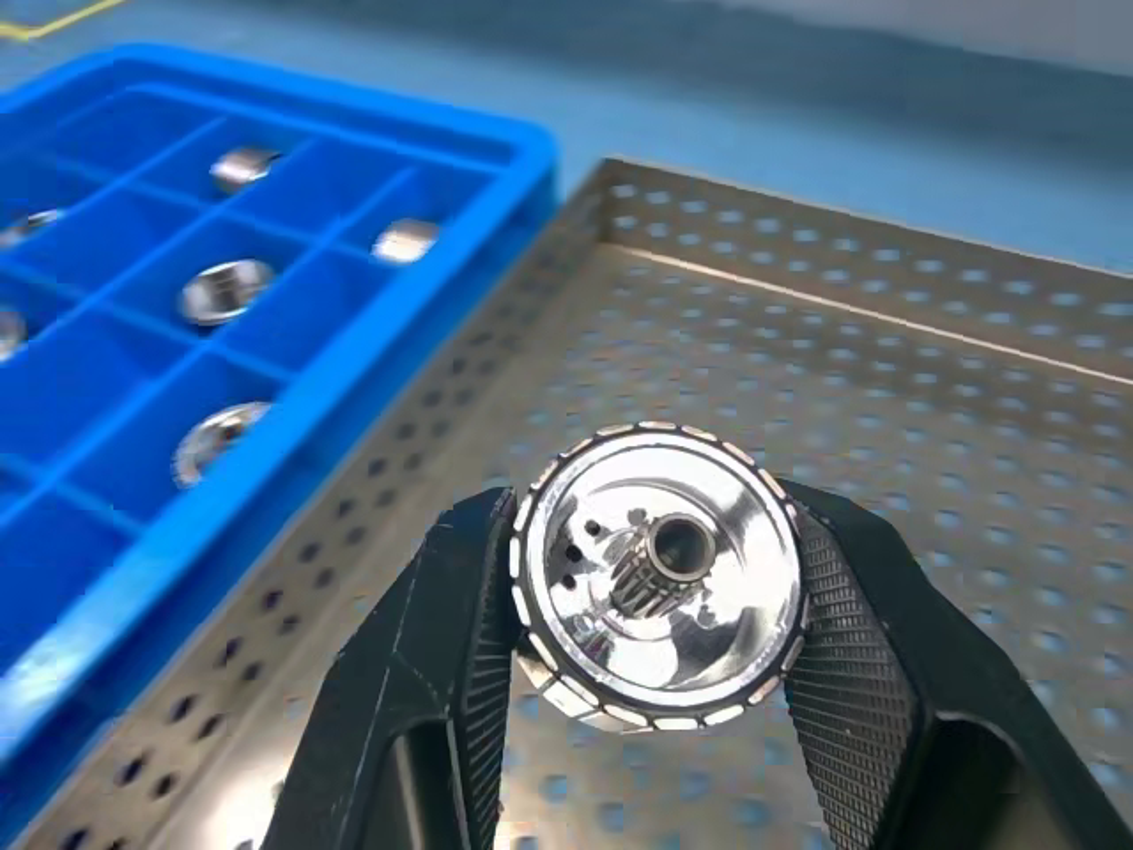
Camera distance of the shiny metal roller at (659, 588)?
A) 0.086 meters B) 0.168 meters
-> A
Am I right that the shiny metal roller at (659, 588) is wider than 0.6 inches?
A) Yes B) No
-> A
